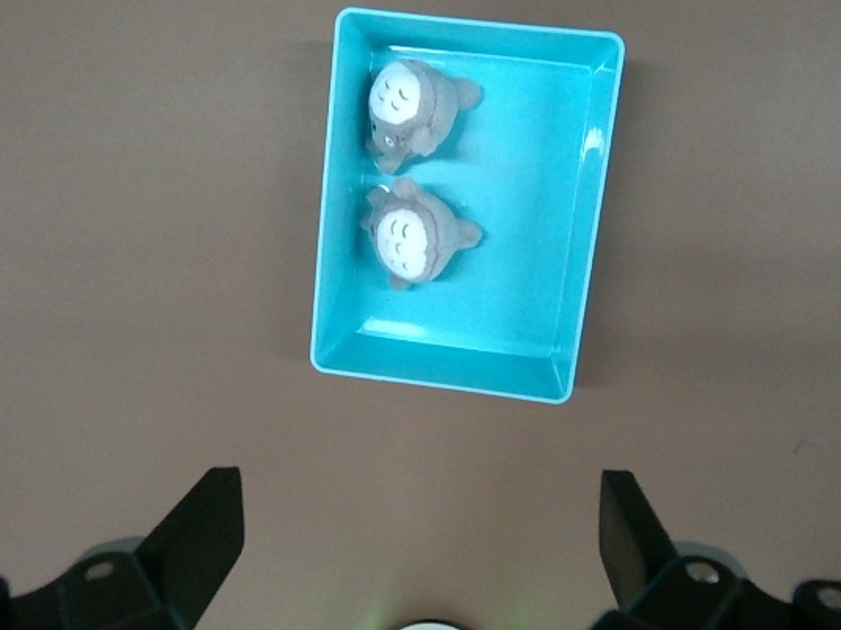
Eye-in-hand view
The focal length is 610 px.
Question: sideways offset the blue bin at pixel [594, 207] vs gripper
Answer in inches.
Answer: right by 4.9 in

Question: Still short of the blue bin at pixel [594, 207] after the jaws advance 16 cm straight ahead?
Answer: yes

